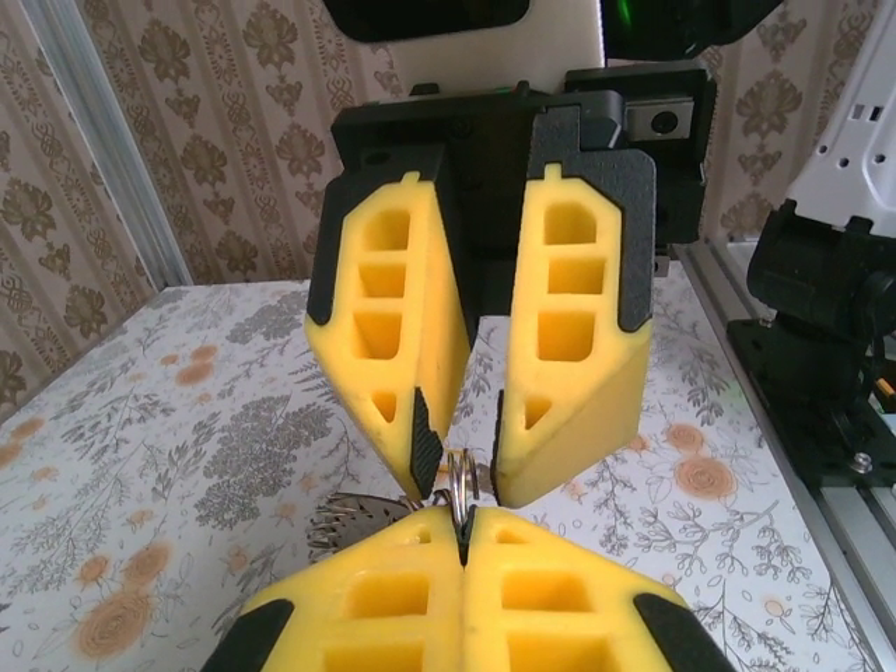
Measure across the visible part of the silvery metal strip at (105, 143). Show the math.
Actual span ≈ 5.3 cm
Endpoints: (91, 150), (129, 132)
Span in the image = √((129 − 91)² + (150 − 132)²) = 42 px
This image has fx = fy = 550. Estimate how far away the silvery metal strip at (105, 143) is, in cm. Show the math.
Distance from the camera = focal length × actual span ÷ span in the image = 550 × 5.3 ÷ 42 = 69.4 cm
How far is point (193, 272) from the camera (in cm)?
84.2
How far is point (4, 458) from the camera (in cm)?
49.7
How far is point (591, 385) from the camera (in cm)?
9.5
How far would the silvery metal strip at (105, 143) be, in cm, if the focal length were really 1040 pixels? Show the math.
Distance from the camera = focal length × actual span ÷ span in the image = 1040 × 5.3 ÷ 42 = 131.2 cm
